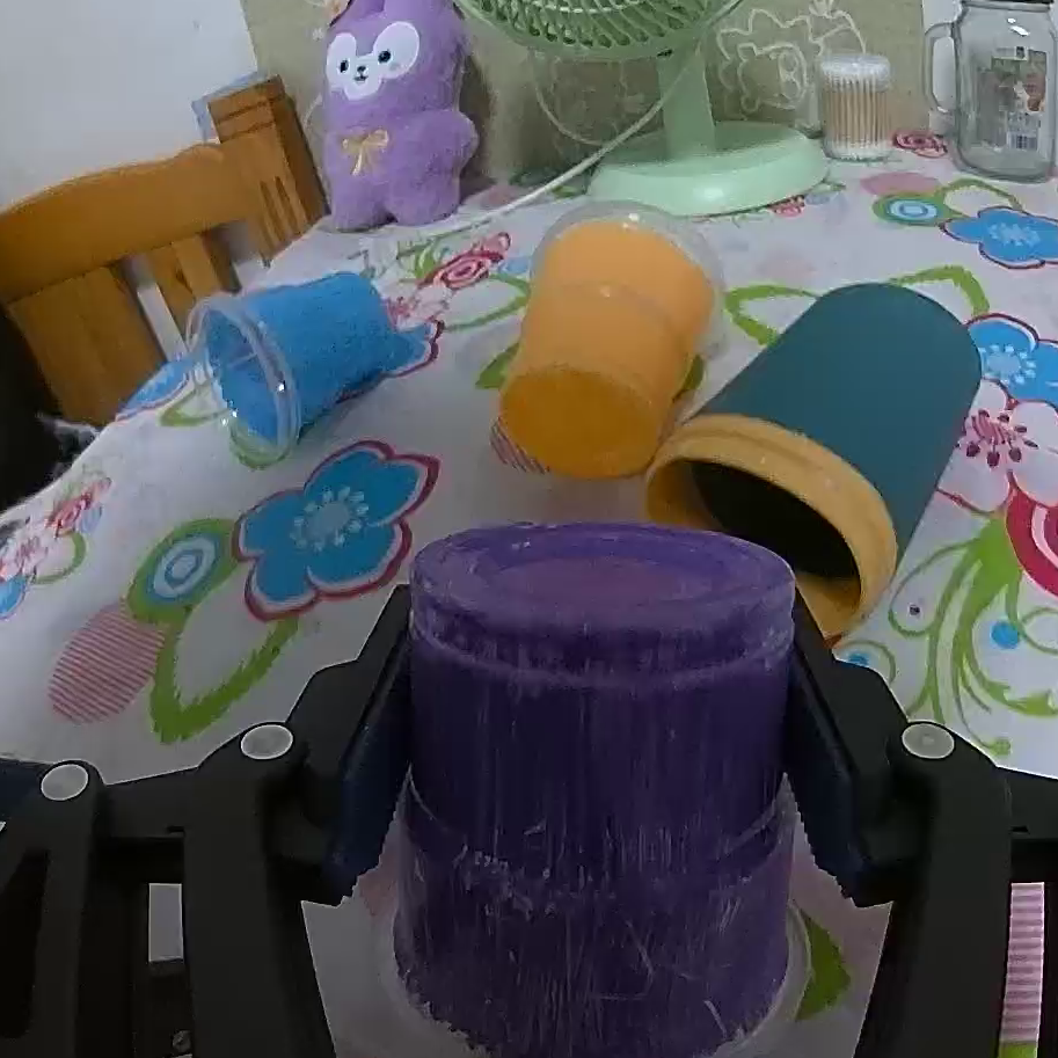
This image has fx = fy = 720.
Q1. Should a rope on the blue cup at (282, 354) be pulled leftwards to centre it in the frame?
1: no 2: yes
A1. 1

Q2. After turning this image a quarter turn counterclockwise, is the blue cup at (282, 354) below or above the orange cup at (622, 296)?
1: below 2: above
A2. 1

